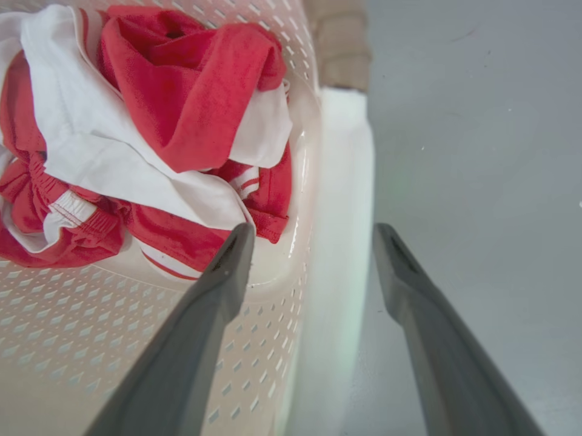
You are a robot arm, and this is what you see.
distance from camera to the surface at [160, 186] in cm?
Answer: 19.0 centimetres
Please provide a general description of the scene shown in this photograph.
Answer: The photograph shows a pale, perforated plastic basket holding crumpled red and white fabric. A plain grey surface is visible to the right, and two dark gripper fingers extend into view from below.
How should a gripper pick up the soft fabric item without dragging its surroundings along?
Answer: It should pinch a loose raised fold and lift slowly straight upward.
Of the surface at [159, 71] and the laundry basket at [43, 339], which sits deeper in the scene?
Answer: the laundry basket at [43, 339]
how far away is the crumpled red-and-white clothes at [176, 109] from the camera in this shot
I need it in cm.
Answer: 15.2 centimetres
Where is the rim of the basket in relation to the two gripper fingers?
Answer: Between the two fingers.
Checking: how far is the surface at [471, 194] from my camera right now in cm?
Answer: 20.3 centimetres
